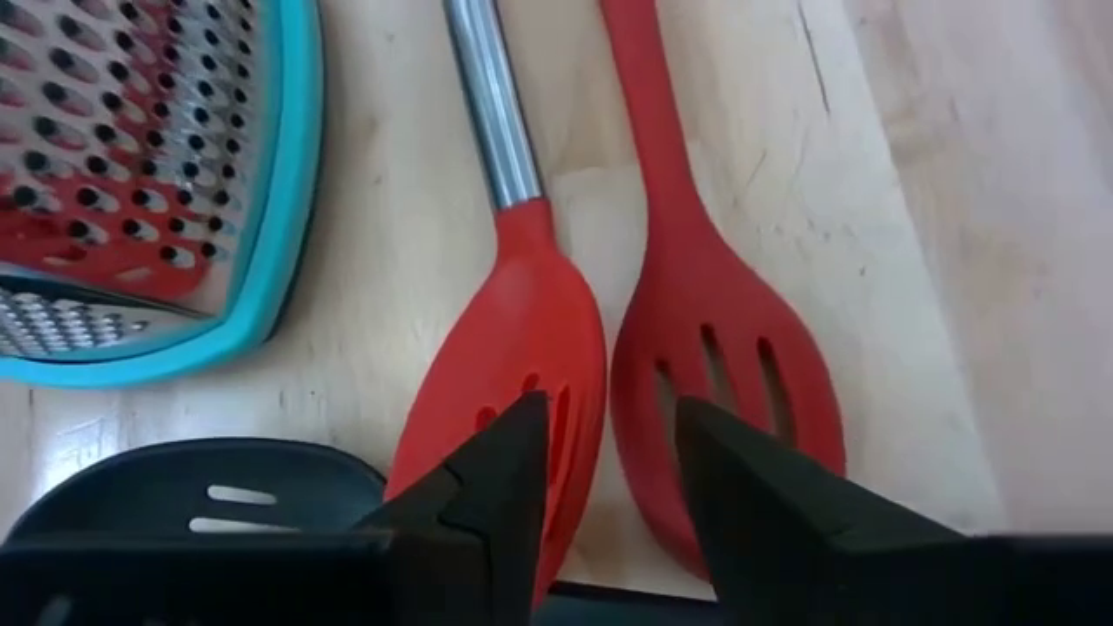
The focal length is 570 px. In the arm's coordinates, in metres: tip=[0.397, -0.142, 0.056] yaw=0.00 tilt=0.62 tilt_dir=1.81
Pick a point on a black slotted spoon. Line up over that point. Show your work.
Black slotted spoon: at (192, 505)
Spot straight below the gripper: (625, 426)
Error right in the picture ≈ -0.125 m
Error up in the picture ≈ -0.021 m
Picture right, in the arm's axes = (cos(yaw), sin(yaw)) = (cos(0.00), sin(0.00)) = (1.000, 0.000)
Picture up, in the arm's axes = (-sin(yaw), cos(yaw)) = (0.000, 1.000)
Move = error right × picture right + error up × picture up = -0.125 × (1.000, 0.000) + (-0.021) × (0.000, 1.000) = (-0.125, -0.021) m
New position = tip + move = (0.397, -0.142) + (-0.125, -0.021) = (0.272, -0.163) m
Length of the move = √((-0.125)² + (-0.021)²) = 0.127 m
Already lined up (within 0.02 m)? 0.127 ≥ 0.02, so no
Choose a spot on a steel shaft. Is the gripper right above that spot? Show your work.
Steel shaft: at (496, 108)
Spot straight below the gripper: (625, 426)
Error right in the picture ≈ -0.034 m
Error up in the picture ≈ 0.090 m
Picture right, in the arm's axes = (cos(yaw), sin(yaw)) = (cos(0.00), sin(0.00)) = (1.000, 0.000)
Picture up, in the arm's axes = (-sin(yaw), cos(yaw)) = (0.000, 1.000)
Move = error right × picture right + error up × picture up = -0.034 × (1.000, 0.000) + 0.090 × (0.000, 1.000) = (-0.034, 0.090) m
New position = tip + move = (0.397, -0.142) + (-0.034, 0.090) = (0.363, -0.052) m
Length of the move = √((-0.034)² + 0.090²) = 0.096 m
Lined up (within 0.02 m)? 0.096 ≥ 0.02, so no
